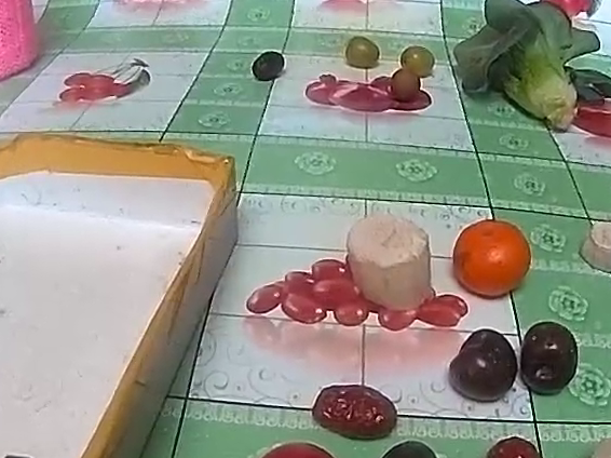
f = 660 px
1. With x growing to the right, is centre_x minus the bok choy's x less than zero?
yes
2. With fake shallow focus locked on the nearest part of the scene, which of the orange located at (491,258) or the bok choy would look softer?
the bok choy
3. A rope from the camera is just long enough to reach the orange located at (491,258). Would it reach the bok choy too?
no
